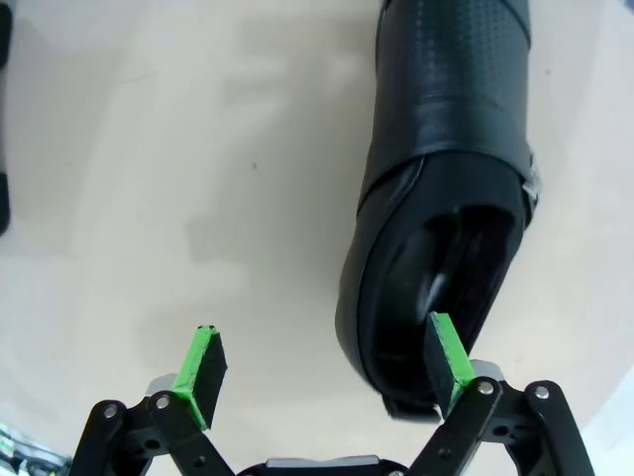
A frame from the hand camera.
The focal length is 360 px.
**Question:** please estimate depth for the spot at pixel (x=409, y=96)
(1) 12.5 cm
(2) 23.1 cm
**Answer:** (1) 12.5 cm

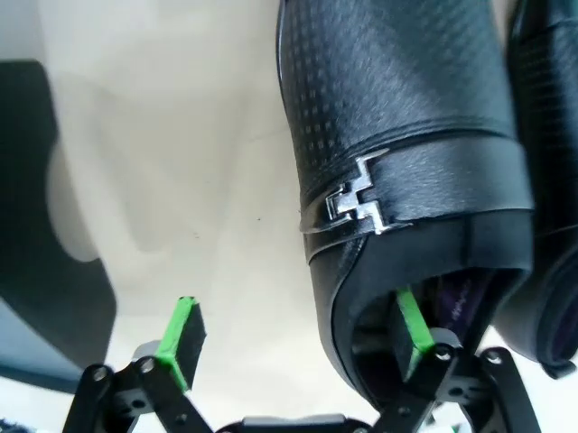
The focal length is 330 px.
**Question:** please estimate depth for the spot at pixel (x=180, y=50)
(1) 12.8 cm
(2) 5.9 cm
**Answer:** (1) 12.8 cm

